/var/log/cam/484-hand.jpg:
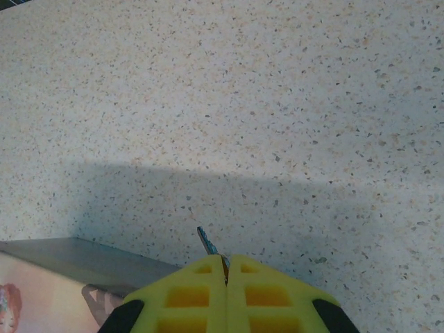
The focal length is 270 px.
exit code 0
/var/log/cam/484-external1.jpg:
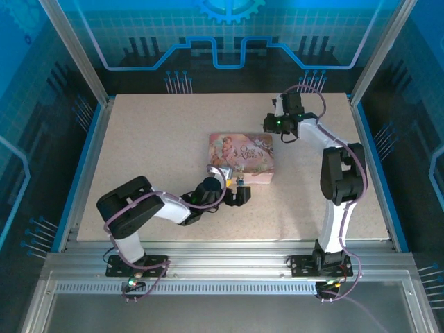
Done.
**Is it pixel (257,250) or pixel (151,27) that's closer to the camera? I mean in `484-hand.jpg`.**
pixel (257,250)

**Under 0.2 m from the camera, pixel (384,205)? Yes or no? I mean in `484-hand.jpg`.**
yes

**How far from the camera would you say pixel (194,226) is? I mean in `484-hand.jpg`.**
0.22 m

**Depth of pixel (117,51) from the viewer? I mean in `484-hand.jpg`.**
0.29 m

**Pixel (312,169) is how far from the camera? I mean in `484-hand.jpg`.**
0.19 m

